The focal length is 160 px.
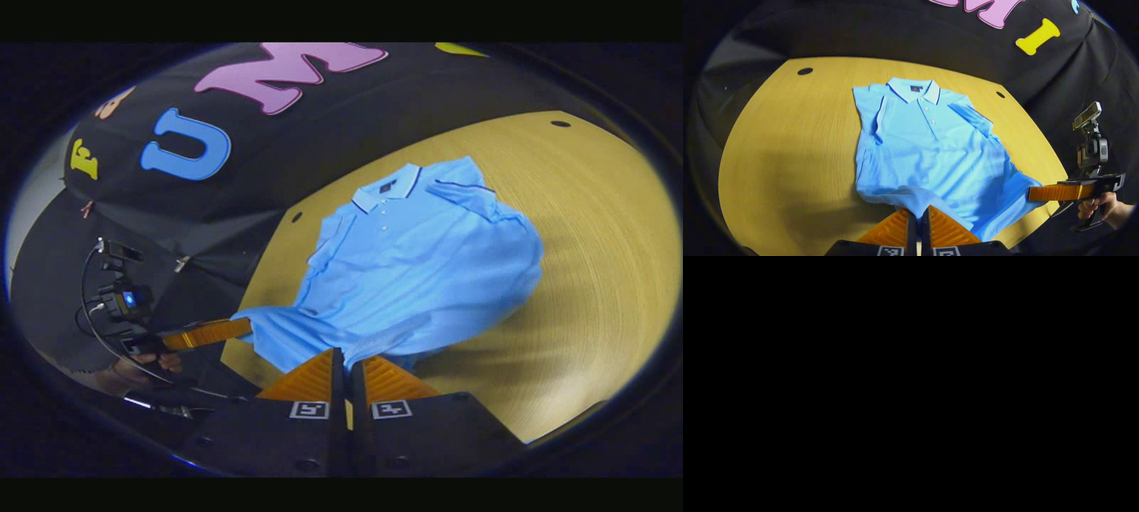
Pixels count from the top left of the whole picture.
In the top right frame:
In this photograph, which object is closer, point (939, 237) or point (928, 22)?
point (939, 237)

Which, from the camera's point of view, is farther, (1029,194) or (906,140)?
(906,140)

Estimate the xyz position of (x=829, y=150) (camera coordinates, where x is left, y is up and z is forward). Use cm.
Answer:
(15.0, -4.5, 25.8)

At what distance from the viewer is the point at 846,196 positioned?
0.208m

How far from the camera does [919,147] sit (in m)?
0.313

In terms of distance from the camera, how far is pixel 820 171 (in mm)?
225

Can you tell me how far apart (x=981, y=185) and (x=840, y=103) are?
1.254 ft

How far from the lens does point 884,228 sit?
0.091 metres

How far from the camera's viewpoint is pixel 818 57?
48.9cm

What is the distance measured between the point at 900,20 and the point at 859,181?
0.517 metres

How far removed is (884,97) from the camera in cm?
40.0

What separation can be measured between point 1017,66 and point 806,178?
93.8cm

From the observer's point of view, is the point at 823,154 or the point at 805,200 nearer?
the point at 805,200

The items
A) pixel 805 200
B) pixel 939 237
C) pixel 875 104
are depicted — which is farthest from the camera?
pixel 875 104

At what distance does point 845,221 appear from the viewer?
178mm

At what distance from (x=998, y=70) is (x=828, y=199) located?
86.1 centimetres

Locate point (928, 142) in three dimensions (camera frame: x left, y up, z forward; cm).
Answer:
(-3.6, -3.6, 32.8)

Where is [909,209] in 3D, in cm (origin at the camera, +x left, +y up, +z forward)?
(0.2, -8.2, 12.3)

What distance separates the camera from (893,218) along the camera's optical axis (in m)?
0.109

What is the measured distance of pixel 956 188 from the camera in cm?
25.9

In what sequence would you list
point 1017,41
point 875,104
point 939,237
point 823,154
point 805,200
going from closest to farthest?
point 939,237, point 805,200, point 823,154, point 875,104, point 1017,41

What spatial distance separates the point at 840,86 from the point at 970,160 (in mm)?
404

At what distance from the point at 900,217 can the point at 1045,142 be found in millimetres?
722
